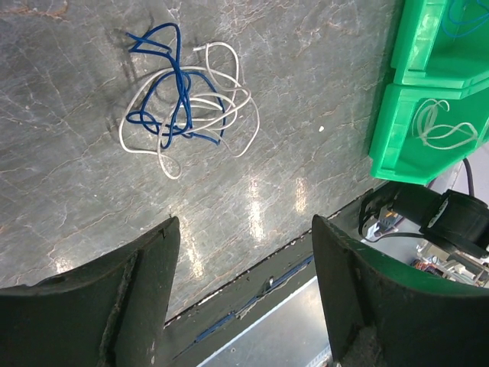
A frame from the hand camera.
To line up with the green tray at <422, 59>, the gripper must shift right.
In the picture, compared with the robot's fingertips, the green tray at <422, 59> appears higher.
